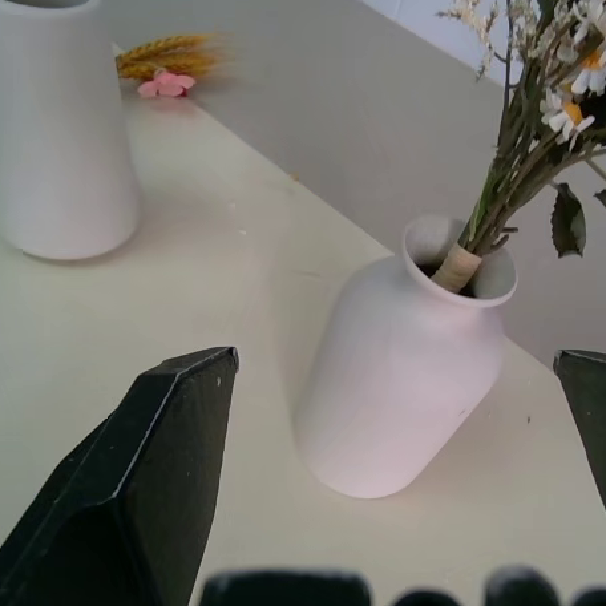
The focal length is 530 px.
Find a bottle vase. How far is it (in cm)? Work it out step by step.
Pixel: (396, 379)
Edge pixels: (332, 308), (472, 410)
Size in pixels = √((472 − 332)² + (410 − 308)²) = 173 px
Physical size ≈ 7.2 cm
Distance from the camera = focal length × physical size ÷ size in pixels = 530 × 7.2 ÷ 173 = 22.1 cm
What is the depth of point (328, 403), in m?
0.237
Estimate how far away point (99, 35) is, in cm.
24.4
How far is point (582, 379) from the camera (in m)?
0.095
